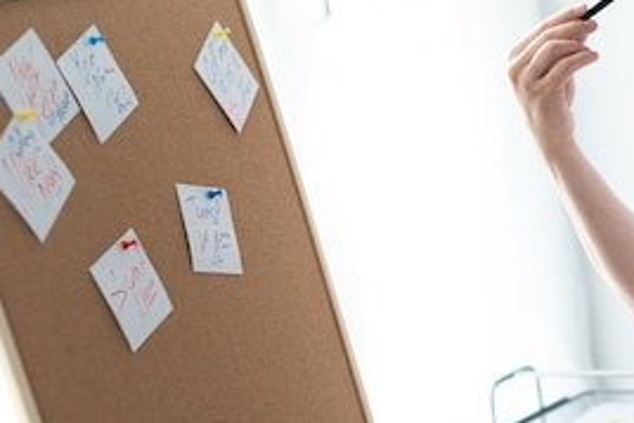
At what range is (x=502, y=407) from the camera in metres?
2.77

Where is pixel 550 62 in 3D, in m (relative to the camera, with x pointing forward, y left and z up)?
(2.01, -0.27, 0.17)

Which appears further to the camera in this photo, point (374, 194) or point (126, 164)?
point (374, 194)

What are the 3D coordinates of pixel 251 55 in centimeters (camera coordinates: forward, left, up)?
(204, 8, 18)

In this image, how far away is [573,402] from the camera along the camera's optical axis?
2.78 meters

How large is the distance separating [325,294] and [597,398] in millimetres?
898

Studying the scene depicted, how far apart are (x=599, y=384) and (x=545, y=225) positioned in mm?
303

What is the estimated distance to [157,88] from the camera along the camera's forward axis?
1871 millimetres

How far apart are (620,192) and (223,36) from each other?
1.16m

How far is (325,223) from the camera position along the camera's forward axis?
2452 millimetres

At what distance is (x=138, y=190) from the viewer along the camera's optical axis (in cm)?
181

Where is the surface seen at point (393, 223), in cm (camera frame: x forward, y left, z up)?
(258, -11, -2)

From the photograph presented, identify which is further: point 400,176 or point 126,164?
point 400,176

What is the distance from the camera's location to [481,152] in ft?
9.04

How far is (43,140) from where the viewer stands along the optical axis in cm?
171

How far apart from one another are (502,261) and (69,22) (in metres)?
1.17

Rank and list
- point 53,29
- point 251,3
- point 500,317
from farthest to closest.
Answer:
point 500,317 → point 251,3 → point 53,29

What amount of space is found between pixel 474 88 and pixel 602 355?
0.56 meters

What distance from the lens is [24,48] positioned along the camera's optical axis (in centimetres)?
172

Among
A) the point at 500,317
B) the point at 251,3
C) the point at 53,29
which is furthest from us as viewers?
the point at 500,317

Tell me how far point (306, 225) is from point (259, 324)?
0.17 metres

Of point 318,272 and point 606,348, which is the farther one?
point 606,348

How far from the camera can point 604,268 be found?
1987 mm
